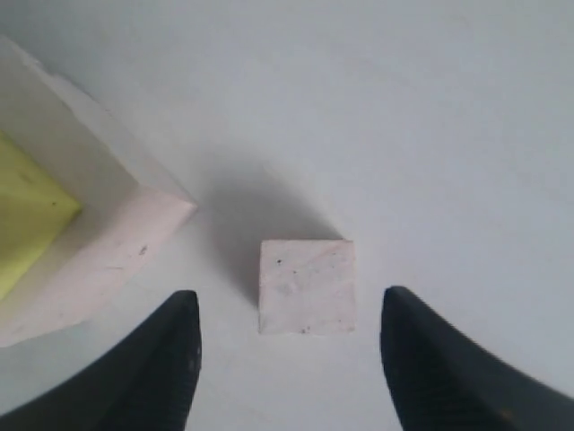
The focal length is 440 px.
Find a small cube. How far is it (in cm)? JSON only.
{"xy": [306, 276], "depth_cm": 18.2}
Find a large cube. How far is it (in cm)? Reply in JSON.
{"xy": [134, 206], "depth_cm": 16.3}
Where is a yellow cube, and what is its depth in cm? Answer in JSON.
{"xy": [37, 210], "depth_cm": 13.2}
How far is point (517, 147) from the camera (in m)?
0.222
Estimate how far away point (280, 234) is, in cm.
22.5
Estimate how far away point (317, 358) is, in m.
0.217
